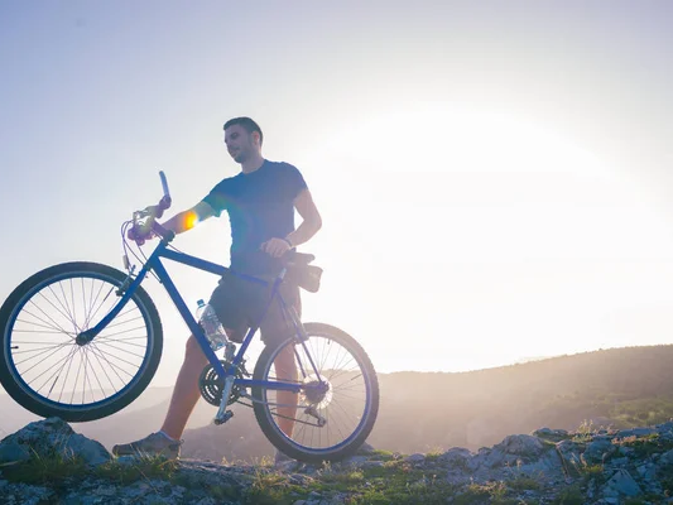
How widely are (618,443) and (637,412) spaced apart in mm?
23118

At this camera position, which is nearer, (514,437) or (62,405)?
(62,405)

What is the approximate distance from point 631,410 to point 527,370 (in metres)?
15.0

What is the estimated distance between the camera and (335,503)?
3.67 metres

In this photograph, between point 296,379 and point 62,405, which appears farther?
point 296,379

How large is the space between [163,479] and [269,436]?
1.16 meters

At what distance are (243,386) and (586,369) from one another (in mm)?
36669

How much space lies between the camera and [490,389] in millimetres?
36697

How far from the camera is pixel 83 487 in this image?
3195 mm

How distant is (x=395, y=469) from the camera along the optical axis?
475 cm

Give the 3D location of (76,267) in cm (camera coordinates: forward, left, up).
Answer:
(406, 243, -14)

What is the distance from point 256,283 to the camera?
4631mm

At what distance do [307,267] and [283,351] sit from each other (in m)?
0.94

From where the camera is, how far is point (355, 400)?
5.49m

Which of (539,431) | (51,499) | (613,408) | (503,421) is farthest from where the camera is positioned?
(503,421)

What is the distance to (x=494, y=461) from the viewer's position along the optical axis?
4.88 meters

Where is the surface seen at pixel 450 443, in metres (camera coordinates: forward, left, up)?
(29.75, -7.58, -12.82)

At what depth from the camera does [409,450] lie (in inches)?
1155

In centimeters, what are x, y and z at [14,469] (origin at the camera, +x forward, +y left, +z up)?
(320, 238, -160)

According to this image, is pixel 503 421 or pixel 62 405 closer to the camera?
pixel 62 405

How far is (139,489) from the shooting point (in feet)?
10.7

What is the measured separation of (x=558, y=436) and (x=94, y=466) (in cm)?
528

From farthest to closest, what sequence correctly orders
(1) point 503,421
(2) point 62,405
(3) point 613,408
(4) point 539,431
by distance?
1. (1) point 503,421
2. (3) point 613,408
3. (4) point 539,431
4. (2) point 62,405
